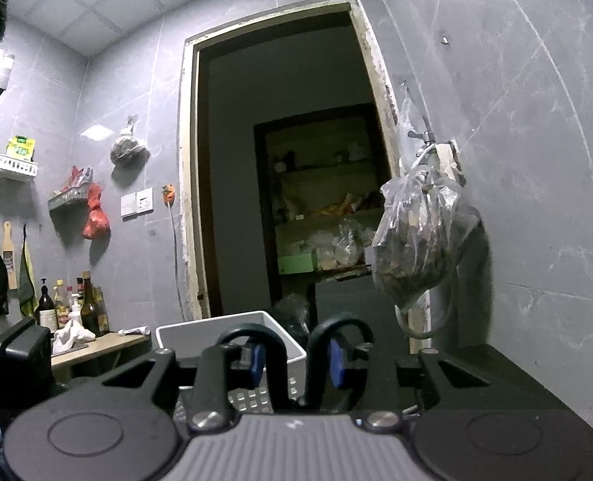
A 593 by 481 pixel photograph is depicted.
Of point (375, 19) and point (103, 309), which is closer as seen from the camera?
point (375, 19)

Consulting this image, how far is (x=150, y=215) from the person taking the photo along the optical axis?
1031 millimetres

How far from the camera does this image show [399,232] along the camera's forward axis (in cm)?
55.2

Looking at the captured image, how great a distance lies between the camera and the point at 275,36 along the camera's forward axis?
1.103 meters

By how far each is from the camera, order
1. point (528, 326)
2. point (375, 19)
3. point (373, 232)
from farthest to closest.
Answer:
1. point (373, 232)
2. point (375, 19)
3. point (528, 326)

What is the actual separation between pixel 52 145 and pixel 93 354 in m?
1.087

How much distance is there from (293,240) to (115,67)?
1.683 m

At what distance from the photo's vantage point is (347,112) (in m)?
2.133

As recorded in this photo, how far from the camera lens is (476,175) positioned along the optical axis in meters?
0.539

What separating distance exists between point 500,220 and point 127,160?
122.4 cm

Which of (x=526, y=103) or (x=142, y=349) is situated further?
(x=142, y=349)

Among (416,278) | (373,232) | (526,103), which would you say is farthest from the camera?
(373,232)

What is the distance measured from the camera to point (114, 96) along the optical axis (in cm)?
114.5

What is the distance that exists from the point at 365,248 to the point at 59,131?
2.063 metres

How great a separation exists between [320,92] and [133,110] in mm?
1506

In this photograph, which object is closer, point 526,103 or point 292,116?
point 526,103

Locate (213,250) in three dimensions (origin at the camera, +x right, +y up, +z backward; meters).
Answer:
(-0.313, -0.036, -1.101)

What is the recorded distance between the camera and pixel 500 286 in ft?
1.558

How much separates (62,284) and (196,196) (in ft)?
2.405

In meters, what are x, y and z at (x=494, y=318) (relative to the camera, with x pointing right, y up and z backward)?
(0.408, -0.154, -0.501)

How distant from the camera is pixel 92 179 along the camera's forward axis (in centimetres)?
112.8

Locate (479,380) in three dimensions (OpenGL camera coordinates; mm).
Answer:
(51, -38, -65)

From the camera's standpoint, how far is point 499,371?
15.02 inches
